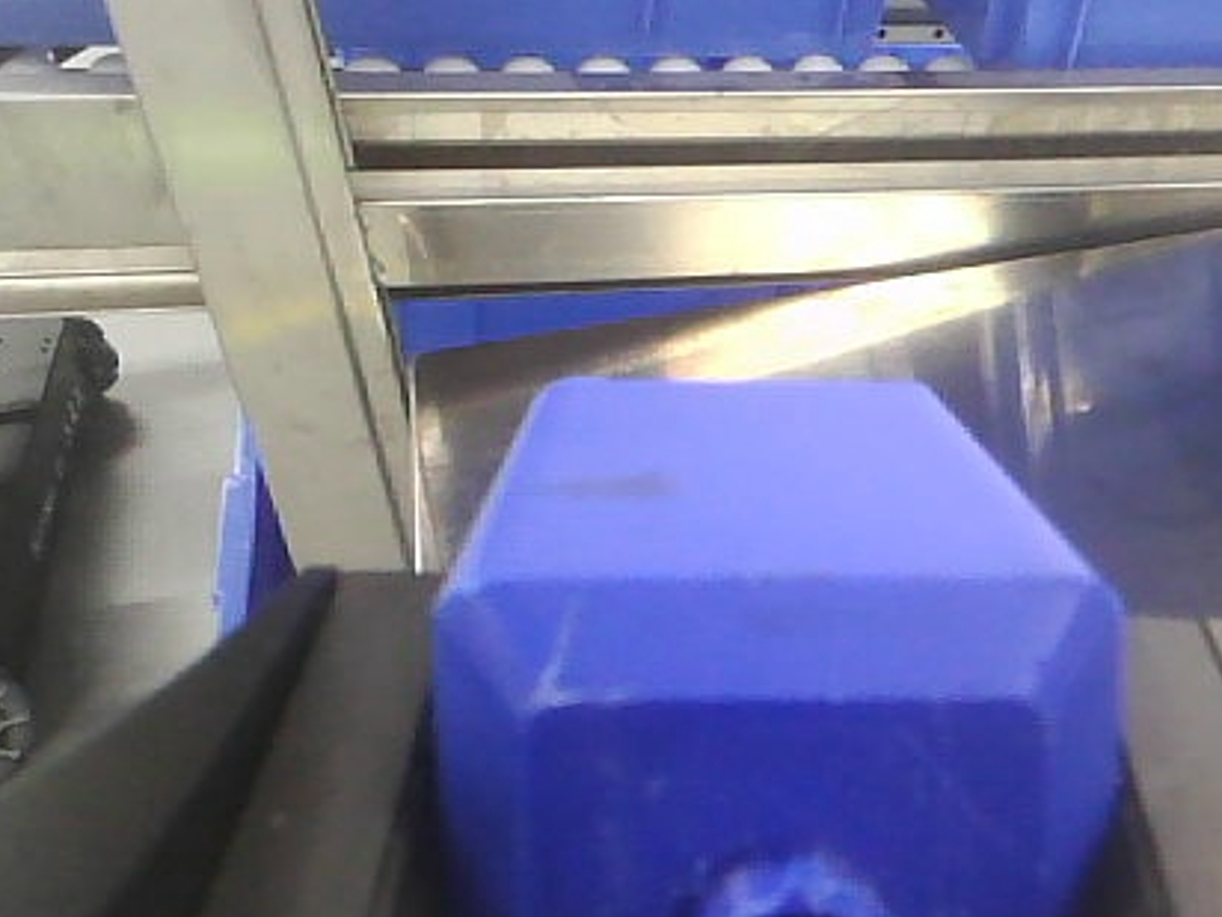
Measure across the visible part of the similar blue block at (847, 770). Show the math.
Actual size: about 4.0 cm
Edge pixels: (443, 770), (1119, 770)
Apparent size = 1119 - 443 = 676 px
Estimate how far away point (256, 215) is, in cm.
54.3
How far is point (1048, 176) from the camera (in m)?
0.665
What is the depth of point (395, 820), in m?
0.086
